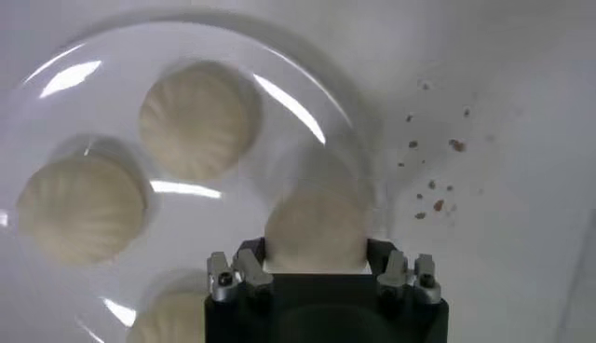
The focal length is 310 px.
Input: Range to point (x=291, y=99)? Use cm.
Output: ~24.6 centimetres
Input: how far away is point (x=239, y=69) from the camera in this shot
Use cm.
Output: ~24.0 centimetres
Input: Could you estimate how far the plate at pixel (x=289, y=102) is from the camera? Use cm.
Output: ~24.7 centimetres
